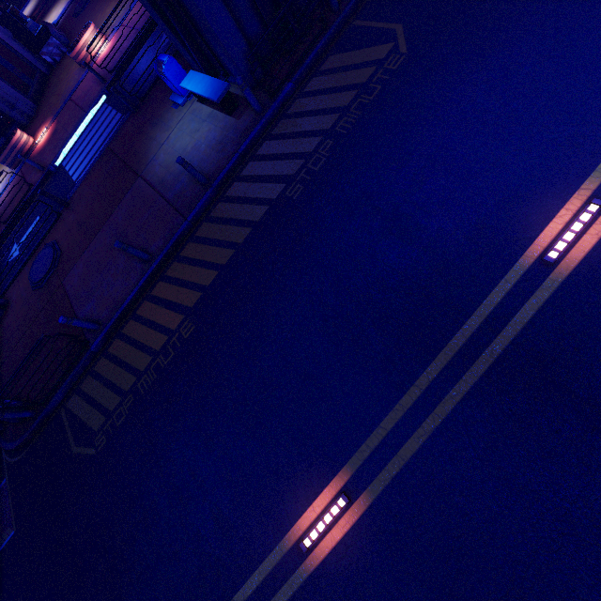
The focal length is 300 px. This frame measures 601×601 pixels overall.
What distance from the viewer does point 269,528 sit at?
5.53 meters

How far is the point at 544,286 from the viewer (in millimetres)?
4711

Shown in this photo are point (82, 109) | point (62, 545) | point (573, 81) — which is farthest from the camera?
point (82, 109)

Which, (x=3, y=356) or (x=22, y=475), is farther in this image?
(x=3, y=356)

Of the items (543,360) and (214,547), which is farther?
(214,547)

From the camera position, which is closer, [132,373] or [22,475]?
[132,373]

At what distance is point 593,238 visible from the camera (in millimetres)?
4609

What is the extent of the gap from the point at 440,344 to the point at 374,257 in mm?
2105

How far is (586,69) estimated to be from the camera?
17.6ft

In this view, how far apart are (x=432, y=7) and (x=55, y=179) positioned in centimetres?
1737

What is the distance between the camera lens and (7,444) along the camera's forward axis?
984cm

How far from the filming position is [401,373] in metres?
5.28

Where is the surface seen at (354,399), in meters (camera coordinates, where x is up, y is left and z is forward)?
(-1.82, -0.99, 5.51)

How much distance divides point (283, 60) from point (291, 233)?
5960 mm

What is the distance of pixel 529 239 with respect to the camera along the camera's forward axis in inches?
196

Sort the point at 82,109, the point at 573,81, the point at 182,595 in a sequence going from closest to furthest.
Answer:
the point at 573,81, the point at 182,595, the point at 82,109

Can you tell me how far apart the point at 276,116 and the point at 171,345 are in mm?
7172

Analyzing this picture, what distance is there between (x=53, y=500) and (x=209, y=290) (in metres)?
7.32

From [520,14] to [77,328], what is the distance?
562 inches

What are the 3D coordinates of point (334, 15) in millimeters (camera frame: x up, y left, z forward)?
(8203, -986, 8648)

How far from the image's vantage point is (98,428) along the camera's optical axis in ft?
27.5

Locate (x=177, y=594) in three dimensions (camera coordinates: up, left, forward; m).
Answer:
(-5.83, 2.45, 5.95)

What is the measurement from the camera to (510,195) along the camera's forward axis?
17.4 ft
